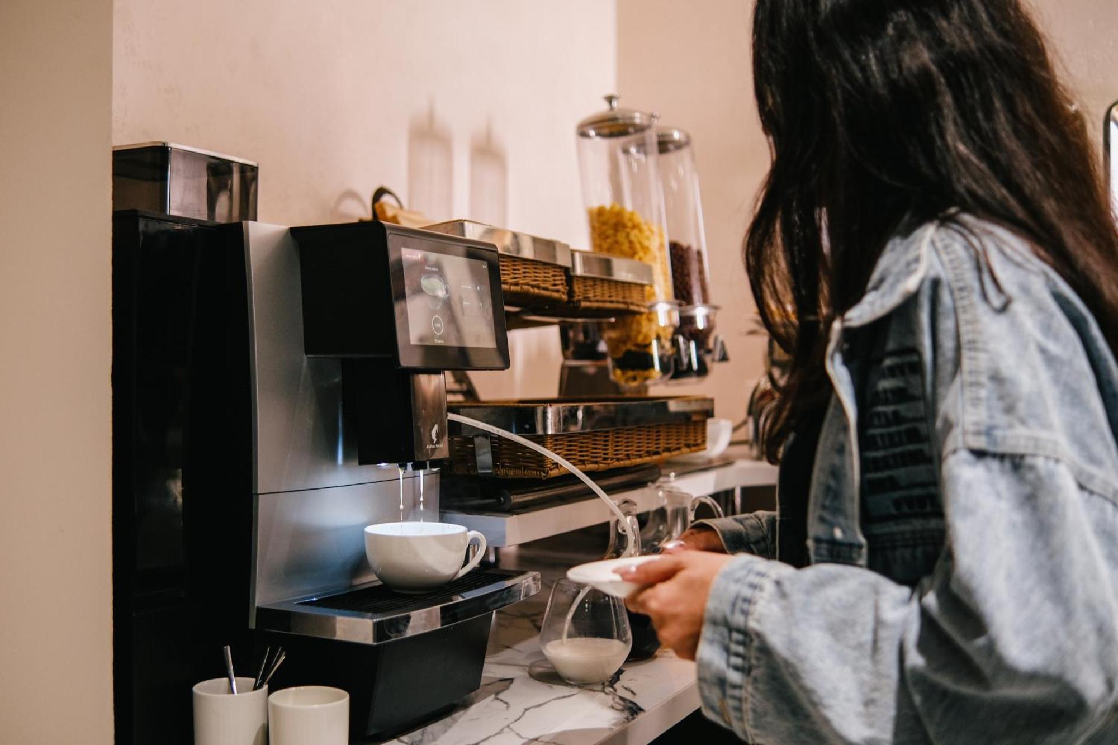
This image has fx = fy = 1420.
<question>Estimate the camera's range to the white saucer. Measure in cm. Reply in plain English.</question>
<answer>Looks like 136 cm.</answer>
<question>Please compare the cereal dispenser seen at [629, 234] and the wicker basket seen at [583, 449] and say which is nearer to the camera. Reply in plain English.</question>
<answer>That's the wicker basket.</answer>
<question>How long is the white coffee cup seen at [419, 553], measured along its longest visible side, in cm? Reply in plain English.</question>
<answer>13 cm end to end.</answer>
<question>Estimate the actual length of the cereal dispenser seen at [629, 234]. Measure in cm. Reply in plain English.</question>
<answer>It comes to about 49 cm.</answer>
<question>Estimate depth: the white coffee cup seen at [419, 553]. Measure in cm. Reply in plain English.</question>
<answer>Close to 157 cm.</answer>
